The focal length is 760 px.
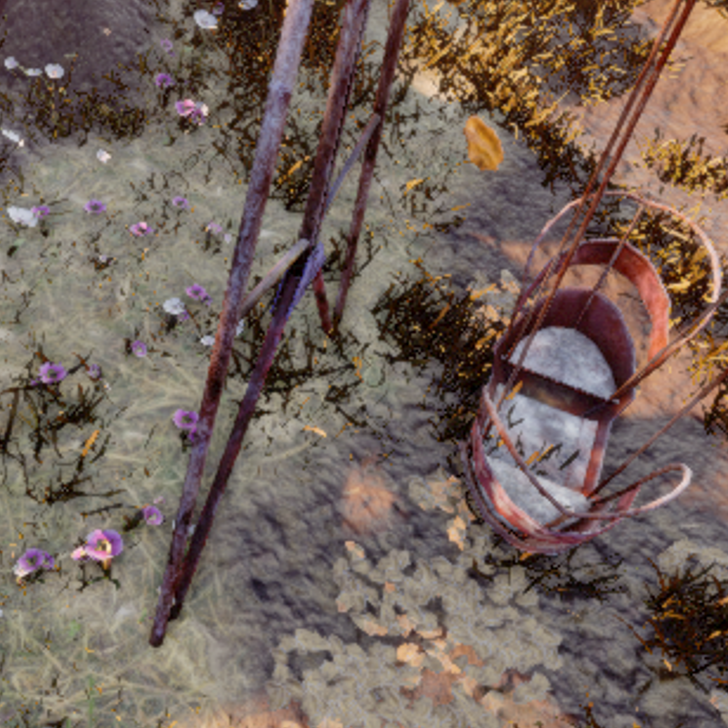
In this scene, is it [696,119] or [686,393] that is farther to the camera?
[696,119]

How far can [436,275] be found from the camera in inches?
282

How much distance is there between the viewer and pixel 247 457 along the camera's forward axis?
16.9 ft

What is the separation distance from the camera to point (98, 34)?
7814 millimetres

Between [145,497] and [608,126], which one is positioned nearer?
[145,497]

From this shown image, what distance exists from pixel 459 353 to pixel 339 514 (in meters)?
1.88

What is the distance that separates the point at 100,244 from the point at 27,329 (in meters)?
1.17

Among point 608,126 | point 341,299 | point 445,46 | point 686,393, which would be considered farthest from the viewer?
point 608,126

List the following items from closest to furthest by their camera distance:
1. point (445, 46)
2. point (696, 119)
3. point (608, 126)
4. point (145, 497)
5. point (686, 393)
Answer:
point (145, 497)
point (686, 393)
point (445, 46)
point (608, 126)
point (696, 119)

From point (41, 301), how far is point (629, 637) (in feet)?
16.0

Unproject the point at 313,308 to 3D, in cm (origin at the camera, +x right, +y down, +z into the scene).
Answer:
(-46, -46, 633)

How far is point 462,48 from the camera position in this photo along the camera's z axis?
9.46 metres

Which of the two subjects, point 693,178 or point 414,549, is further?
point 693,178

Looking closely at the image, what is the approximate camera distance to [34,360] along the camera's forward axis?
5.30 meters

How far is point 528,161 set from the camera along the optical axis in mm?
8087

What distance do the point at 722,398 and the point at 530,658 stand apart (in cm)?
322

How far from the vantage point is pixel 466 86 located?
8.77 meters

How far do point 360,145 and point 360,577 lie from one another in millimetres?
2695

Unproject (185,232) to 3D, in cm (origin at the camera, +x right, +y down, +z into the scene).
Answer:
(-163, -118, 666)

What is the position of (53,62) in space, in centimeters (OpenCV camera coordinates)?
(-337, -324, 785)

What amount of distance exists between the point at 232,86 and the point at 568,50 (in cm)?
494

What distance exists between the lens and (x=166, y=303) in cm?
562

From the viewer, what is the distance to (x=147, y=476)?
4.72m
